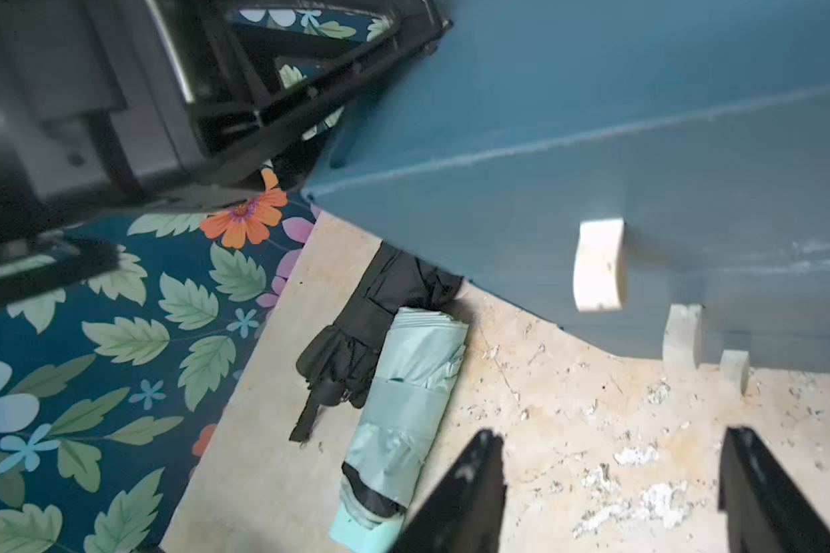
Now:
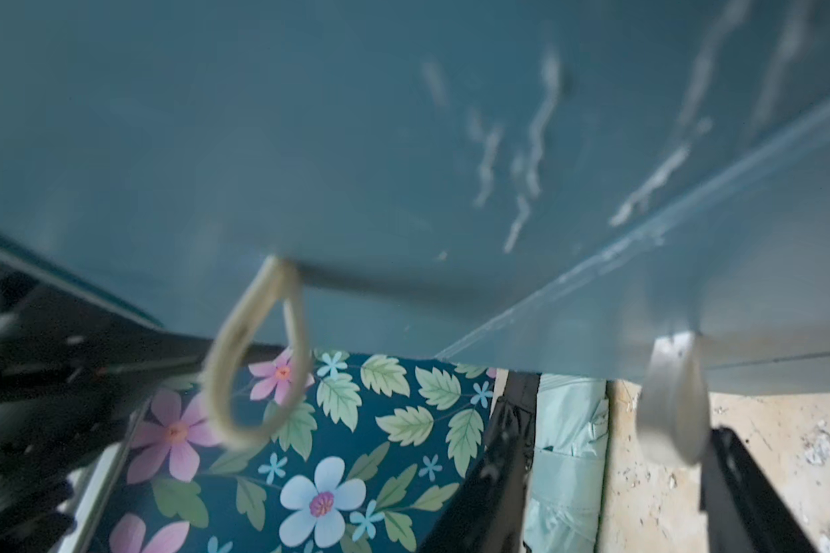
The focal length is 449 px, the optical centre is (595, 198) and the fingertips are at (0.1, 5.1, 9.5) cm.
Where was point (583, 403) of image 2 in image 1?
[444, 345]
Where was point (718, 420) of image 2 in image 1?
[580, 371]
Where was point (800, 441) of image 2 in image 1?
[646, 389]
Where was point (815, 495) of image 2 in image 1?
[650, 422]
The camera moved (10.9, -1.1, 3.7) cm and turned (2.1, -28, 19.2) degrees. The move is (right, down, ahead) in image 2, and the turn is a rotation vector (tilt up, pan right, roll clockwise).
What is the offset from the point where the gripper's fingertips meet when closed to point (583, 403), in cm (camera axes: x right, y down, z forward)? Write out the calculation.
In image 1: (444, 345)
Lens distortion: small
Corrected for the turn = (444, 345) rotated by (-2.1, 28, -19.2) degrees = (724, 366)
Shift in x = 724 - 583 = 141 px
Pixels from centre = 724 - 595 = 129 px
Depth = (focal length × move right - pixels from centre × move ahead) / shift = (449 × 10.9 - 129 × 3.7) / 141 = (4894.1 - 477.3) / 141 = 4416.8 / 141 = 31.3 cm
Right of the camera ≈ -0.8 cm
Down from the camera ≈ 13.4 cm
Offset = (right, down, depth) - fingertips = (-0.8, 13.4, 31.3) - (0.1, 5.1, 9.5) = (-0.9, 8.3, 21.8) cm
If I closed now, would that point be between the fingertips? no
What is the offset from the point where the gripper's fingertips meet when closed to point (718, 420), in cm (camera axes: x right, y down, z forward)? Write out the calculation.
In image 1: (580, 371)
Lens distortion: small
Corrected for the turn = (580, 371) rotated by (-2.1, 28, -19.2) degrees = (888, 371)
Shift in x = 888 - 718 = 170 px
Pixels from centre = 888 - 595 = 293 px
Depth = (focal length × move right - pixels from centre × move ahead) / shift = (449 × 10.9 - 293 × 3.7) / 170 = (4894.1 - 1084.1) / 170 = 3810 / 170 = 22.4 cm
Right of the camera ≈ 6.1 cm
Down from the camera ≈ 10.3 cm
Offset = (right, down, depth) - fingertips = (6.1, 10.3, 22.4) - (0.1, 5.1, 9.5) = (6.0, 5.2, 12.9) cm
If I closed now, would that point be between the fingertips? no
